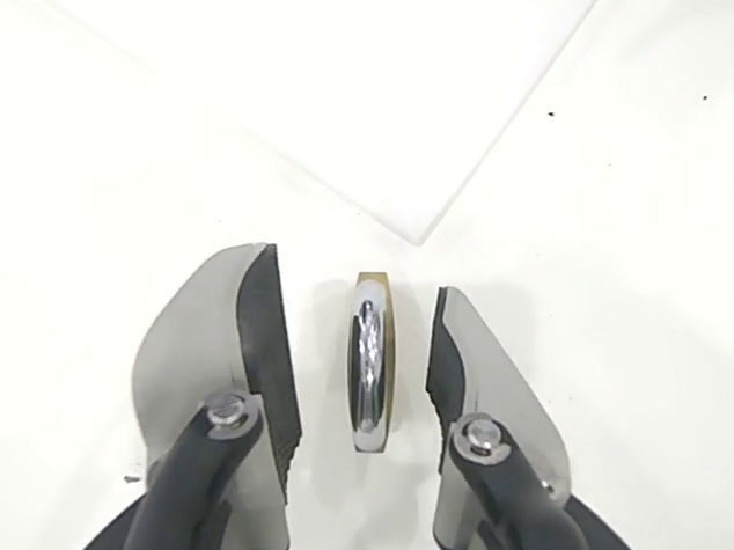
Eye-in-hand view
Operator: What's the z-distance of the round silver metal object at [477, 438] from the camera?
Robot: About 0.090 metres
